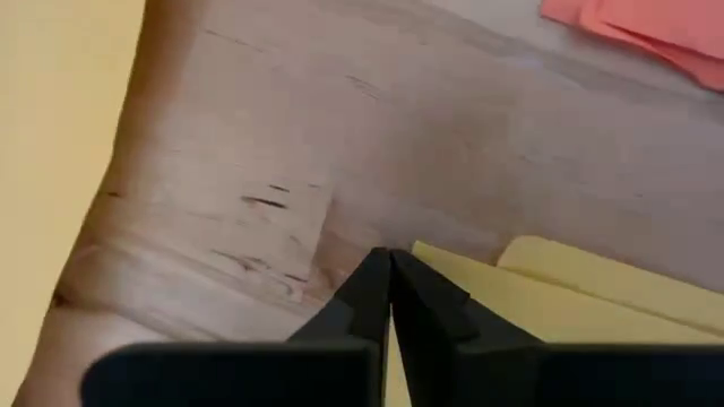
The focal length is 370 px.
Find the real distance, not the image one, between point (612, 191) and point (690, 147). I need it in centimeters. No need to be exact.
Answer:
2
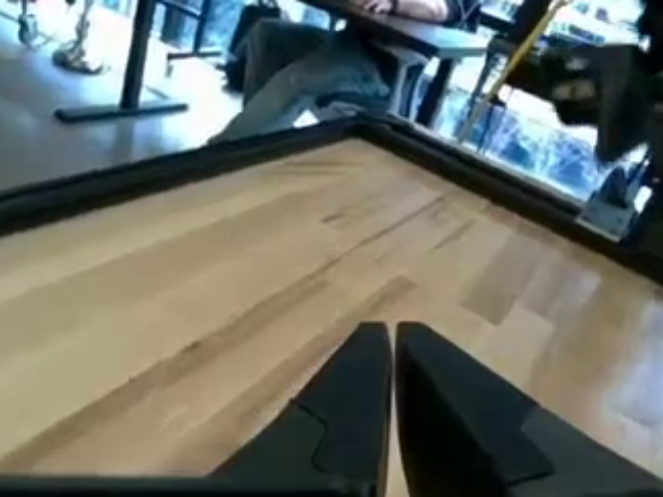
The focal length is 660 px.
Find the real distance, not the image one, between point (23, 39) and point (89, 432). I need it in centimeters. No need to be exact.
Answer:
375
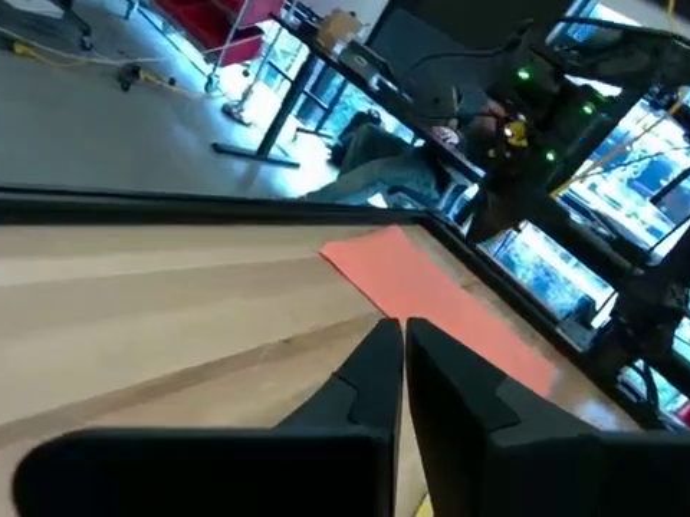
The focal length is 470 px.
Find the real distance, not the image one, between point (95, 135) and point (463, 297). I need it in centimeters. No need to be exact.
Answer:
216
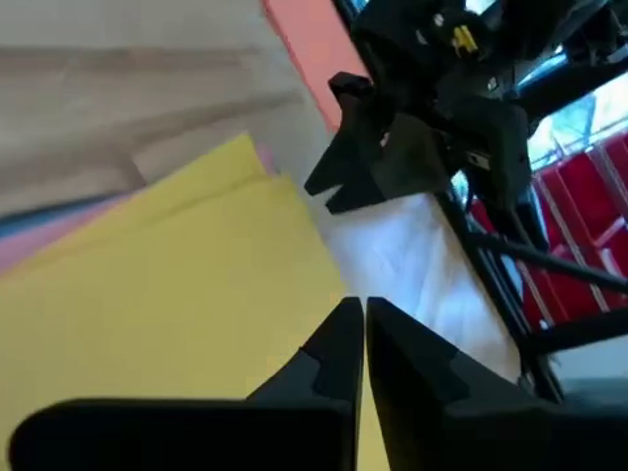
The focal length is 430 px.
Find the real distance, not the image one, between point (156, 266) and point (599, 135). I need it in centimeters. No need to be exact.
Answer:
383
